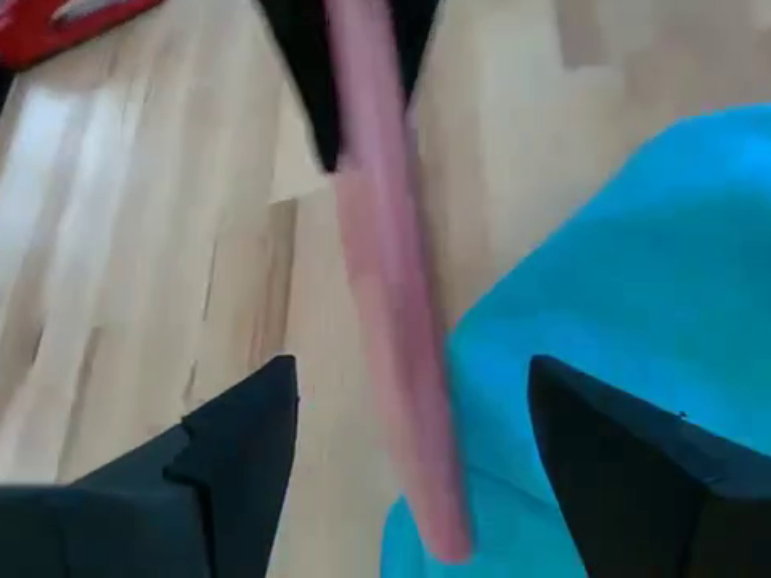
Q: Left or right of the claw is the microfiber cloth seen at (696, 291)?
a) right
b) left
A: a
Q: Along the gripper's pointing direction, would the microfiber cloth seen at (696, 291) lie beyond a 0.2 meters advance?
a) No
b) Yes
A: a
